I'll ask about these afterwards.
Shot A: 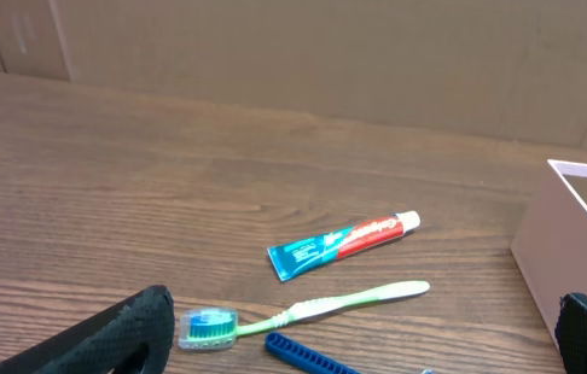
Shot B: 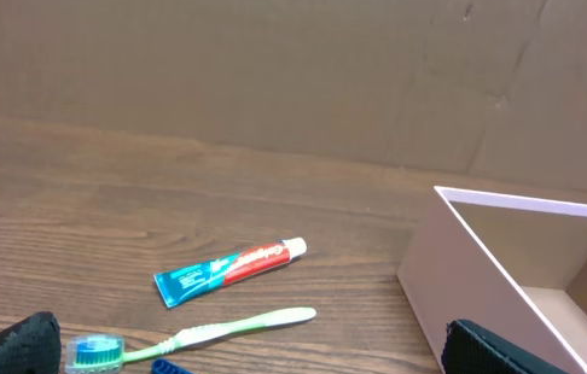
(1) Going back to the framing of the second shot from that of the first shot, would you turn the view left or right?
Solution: Right.
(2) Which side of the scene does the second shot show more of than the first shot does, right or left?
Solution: Right.
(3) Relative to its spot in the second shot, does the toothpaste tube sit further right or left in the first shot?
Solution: Right.
